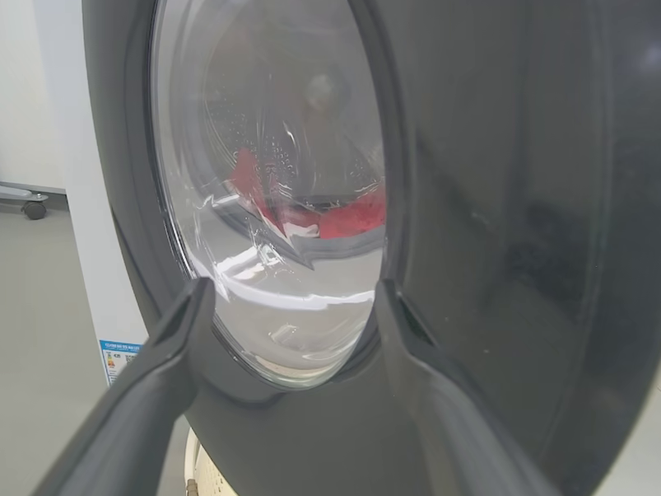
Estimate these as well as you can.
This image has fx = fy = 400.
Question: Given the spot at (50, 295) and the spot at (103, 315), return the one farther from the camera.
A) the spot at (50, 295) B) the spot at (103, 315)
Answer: A)

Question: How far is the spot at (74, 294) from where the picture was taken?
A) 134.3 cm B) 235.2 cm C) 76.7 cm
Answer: C)

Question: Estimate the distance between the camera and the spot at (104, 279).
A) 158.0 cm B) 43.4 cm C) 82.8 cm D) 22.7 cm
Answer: B)

